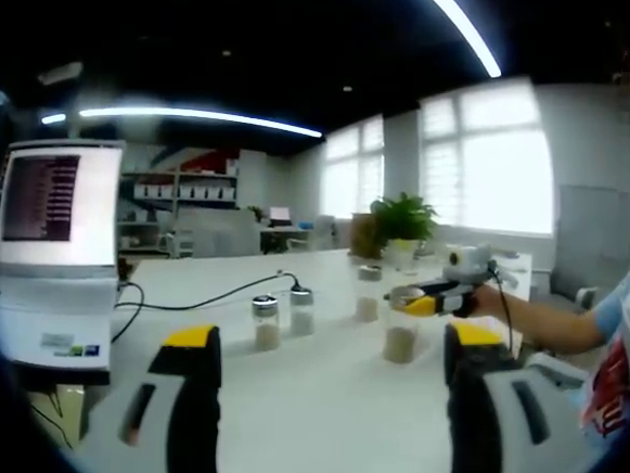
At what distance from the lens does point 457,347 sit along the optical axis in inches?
2.93

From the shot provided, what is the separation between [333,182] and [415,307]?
4172mm

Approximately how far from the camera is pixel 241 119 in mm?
3337

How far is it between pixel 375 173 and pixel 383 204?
8.168 feet

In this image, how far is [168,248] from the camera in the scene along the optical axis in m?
2.349

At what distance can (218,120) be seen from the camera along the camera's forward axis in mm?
4091

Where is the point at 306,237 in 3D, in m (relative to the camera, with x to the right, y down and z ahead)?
(-0.126, 0.008, 3.280)

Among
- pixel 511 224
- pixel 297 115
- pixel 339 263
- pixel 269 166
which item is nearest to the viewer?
pixel 339 263

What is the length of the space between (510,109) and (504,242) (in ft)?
4.938

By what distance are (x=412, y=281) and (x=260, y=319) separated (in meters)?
0.633

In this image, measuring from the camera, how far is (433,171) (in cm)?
248.6

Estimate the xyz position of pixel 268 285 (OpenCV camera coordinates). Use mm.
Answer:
(-155, 163, 725)

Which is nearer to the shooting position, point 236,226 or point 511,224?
point 236,226

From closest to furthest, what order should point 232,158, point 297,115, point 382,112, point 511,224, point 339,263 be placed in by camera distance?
point 339,263
point 511,224
point 382,112
point 297,115
point 232,158

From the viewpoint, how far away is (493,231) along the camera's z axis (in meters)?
1.847

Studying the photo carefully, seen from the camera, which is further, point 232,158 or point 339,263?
point 232,158

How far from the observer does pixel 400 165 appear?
9.533ft

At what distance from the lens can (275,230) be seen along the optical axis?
3232 mm

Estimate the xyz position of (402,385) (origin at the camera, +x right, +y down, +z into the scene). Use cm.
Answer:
(12.2, 22.0, 25.9)

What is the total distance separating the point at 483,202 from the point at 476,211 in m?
0.129

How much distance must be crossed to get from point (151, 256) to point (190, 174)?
1.994 metres

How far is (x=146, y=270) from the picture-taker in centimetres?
72.7

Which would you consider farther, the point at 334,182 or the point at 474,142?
the point at 334,182
